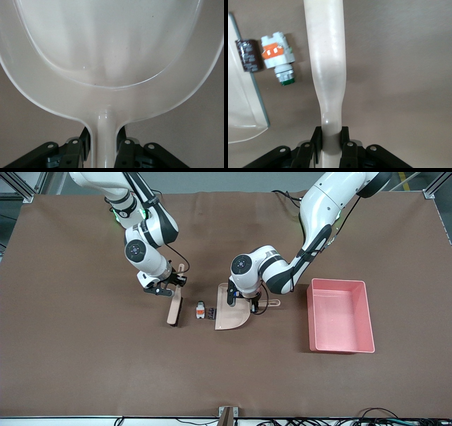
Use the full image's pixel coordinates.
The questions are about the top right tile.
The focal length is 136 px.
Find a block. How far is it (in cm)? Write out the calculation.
Pixel: (249, 55)
Endpoints: (245, 39), (255, 71)
Apparent span = sqrt((255 - 245)^2 + (71 - 39)^2) = 34 px
Real span ≈ 5.6 cm
Distance from the camera = focal length * real span / apparent span = 136 * 5.6 / 34 = 22.4 cm
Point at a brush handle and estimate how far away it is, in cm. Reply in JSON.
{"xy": [327, 63], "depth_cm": 12.7}
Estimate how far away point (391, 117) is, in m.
0.24
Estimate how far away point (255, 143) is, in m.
0.29
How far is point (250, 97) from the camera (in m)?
0.26
